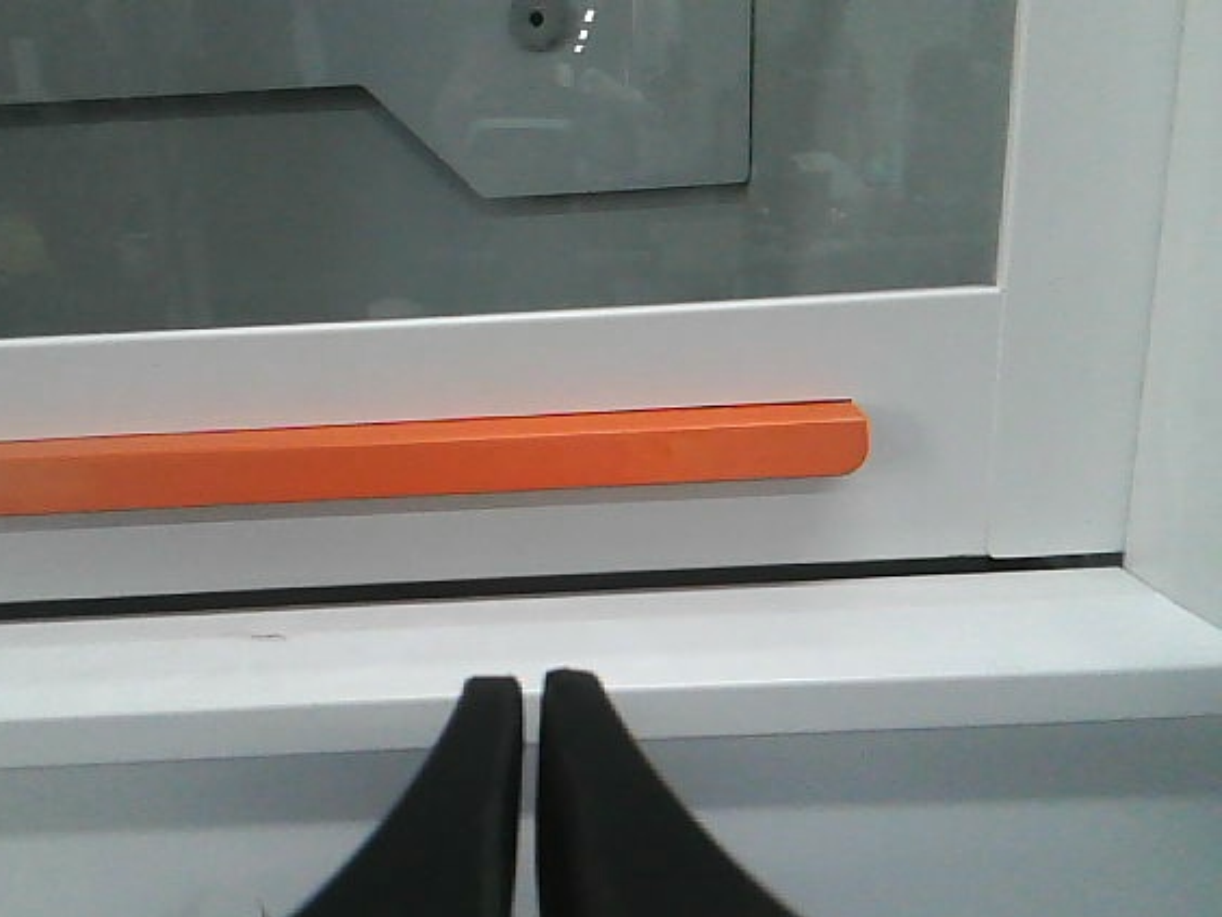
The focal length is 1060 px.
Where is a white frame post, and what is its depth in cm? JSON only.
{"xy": [1069, 280], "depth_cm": 39.2}
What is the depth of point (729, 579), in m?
0.437
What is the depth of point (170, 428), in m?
0.405
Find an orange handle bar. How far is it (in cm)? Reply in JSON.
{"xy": [358, 462], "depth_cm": 38.8}
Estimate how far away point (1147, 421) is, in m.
0.410
